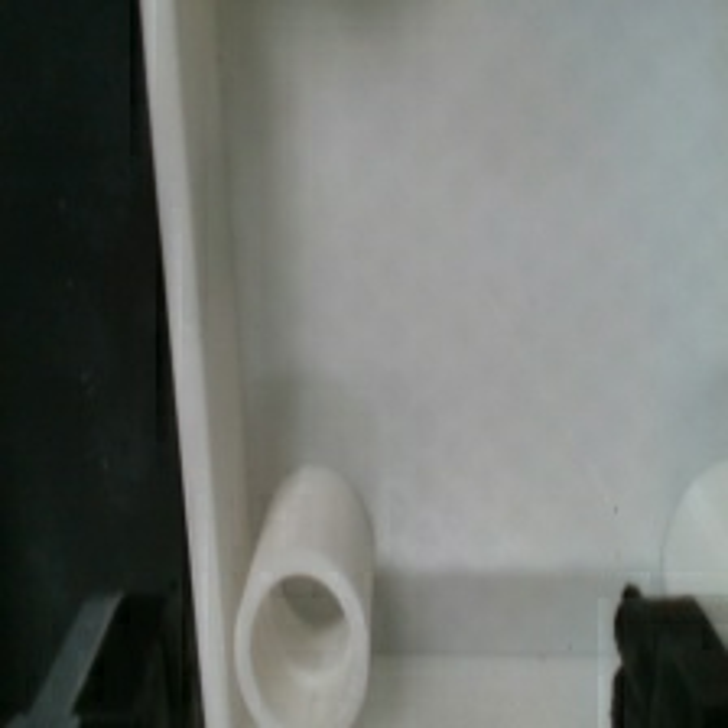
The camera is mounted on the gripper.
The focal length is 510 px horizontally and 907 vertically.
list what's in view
A white tray, a hollow white tube, part of a rounded white object at the right edge, a black surface and dark gripper fingers.

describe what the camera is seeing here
A close view down into a pale, shallow tray with a hollow white cylinder standing near its lower left corner, and dark gripper parts showing at the bottom edges.

What's the distance to the point at (469, 89) from the camera position? Answer in a sentence.
The picture puts the point at (469, 89) at a depth of 12.3 centimetres.

how far is the spot @ (303, 602) from the point at (355, 47) in real life
Answer in a sentence.
The Euclidean distance from the point at (355, 47) to the spot @ (303, 602) measures 8.6 centimetres.

In this image, is the spot @ (303, 602) over 29 centimetres away from the camera?
no

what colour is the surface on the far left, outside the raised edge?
black

What depth would a depth sensor at the camera report for the point at (693, 570)? Answer in a sentence.
In camera coordinates, the point at (693, 570) has a depth of 13.5 centimetres.

